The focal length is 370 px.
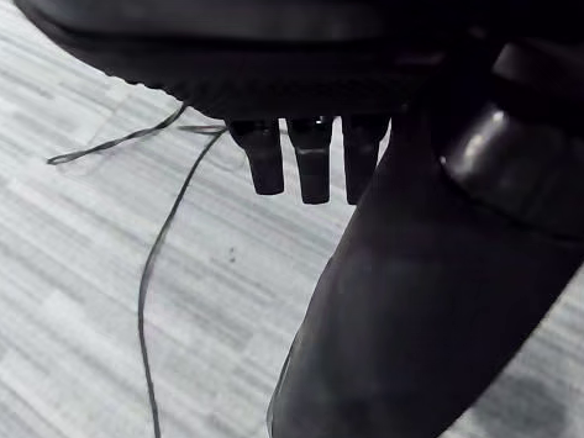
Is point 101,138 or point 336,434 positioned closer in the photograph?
point 336,434

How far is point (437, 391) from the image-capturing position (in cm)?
7.6

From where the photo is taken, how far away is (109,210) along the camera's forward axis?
0.778 meters

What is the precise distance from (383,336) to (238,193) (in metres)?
0.672

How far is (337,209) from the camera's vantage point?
671 millimetres

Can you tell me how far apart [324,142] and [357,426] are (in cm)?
8.5

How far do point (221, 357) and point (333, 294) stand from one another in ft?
1.959

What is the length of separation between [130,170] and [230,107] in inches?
31.06

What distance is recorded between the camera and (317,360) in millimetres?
97

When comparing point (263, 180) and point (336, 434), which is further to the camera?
point (263, 180)

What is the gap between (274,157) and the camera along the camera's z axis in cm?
13.8

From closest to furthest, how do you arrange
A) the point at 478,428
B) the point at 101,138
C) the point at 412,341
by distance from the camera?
the point at 412,341 < the point at 478,428 < the point at 101,138

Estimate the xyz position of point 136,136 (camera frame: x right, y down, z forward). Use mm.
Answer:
(-318, -173, 830)

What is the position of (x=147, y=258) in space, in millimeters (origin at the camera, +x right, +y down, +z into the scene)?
(-256, 71, 723)

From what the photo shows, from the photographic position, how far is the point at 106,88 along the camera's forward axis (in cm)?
89.5

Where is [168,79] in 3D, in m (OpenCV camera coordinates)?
(-0.020, -0.023, 0.064)

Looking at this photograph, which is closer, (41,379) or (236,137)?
(236,137)

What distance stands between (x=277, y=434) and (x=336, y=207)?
537mm

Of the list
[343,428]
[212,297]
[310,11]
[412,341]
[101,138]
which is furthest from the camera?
[101,138]

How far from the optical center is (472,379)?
0.243 feet

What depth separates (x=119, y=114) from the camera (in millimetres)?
860

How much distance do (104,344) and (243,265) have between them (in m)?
0.260

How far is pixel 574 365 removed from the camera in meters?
0.463
